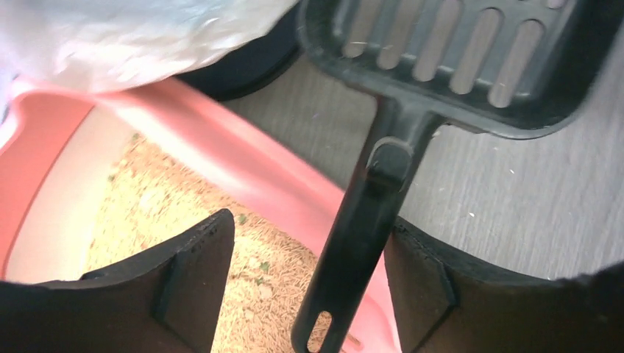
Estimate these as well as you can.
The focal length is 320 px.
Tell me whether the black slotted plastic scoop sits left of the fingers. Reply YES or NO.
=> NO.
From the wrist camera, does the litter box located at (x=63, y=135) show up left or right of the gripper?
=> Left.
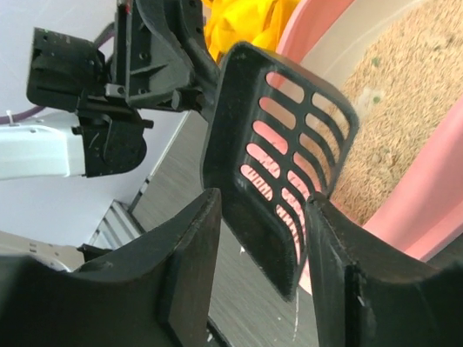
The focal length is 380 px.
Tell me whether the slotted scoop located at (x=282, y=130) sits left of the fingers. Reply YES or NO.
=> NO.
